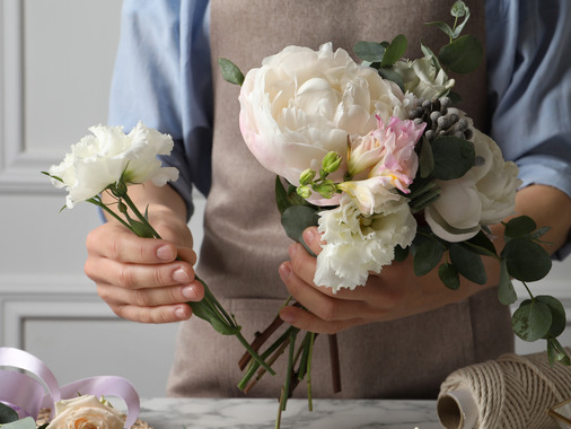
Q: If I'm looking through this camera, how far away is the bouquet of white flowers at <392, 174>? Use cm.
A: 74
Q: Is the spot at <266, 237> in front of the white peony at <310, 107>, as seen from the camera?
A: No.
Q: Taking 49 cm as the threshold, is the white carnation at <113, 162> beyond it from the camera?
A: Yes.
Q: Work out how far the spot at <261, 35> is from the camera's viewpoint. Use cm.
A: 118
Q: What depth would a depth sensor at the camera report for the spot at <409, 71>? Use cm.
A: 84
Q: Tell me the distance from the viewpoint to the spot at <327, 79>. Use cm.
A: 79
